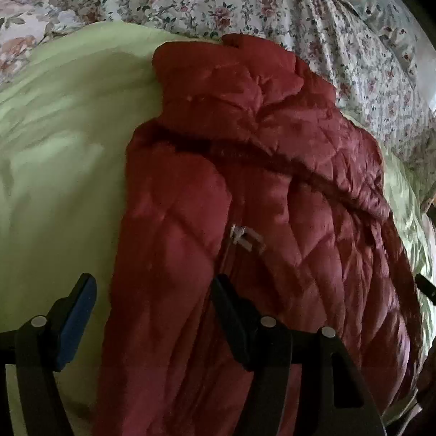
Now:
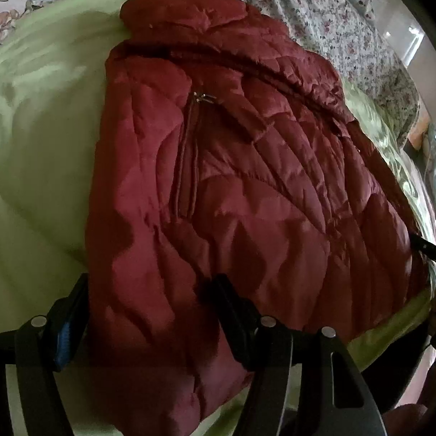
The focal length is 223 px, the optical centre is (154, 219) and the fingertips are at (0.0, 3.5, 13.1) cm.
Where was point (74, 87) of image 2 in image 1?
[83, 187]
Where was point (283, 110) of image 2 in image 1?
[325, 232]
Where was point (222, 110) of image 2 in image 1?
[260, 263]
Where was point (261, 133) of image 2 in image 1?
[296, 300]
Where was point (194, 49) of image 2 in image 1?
[242, 147]
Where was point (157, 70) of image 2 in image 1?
[191, 184]
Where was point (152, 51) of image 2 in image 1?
[188, 141]
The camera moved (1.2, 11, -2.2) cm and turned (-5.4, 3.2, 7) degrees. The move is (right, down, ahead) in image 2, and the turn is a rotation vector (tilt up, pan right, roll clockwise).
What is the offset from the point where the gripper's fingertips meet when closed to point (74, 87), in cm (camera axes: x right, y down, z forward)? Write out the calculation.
Same point in image 1: (83, 187)
Lens distortion: too large to triangulate
Depth by eye ≈ 20.5 cm
Right of the camera ≈ -8.9 cm
Down from the camera ≈ -14.9 cm
Offset = (right, down, depth) - fingertips = (-8.9, -14.9, 20.5) - (0.0, 3.5, 13.1) = (-8.9, -18.4, 7.4) cm
Between the fingers? no
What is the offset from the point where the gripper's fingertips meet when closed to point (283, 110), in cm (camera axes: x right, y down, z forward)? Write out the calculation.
Same point in image 1: (325, 232)
Lens distortion: too large to triangulate
Depth by eye ≈ 21.5 cm
Right of the camera ≈ 15.9 cm
Down from the camera ≈ -13.5 cm
Offset = (right, down, depth) - fingertips = (15.9, -13.5, 21.5) - (0.0, 3.5, 13.1) = (15.9, -17.0, 8.4) cm
Between the fingers? no
